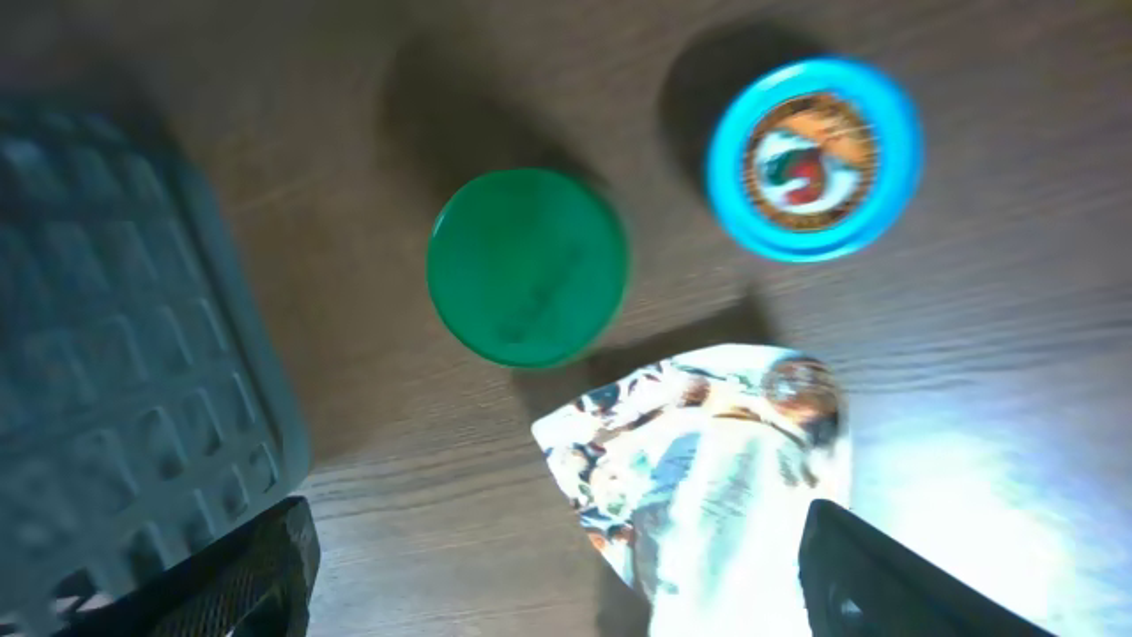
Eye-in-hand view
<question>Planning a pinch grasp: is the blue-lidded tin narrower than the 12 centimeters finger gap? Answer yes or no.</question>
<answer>Yes.</answer>
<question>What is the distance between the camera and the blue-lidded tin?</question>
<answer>21.1 centimeters.</answer>
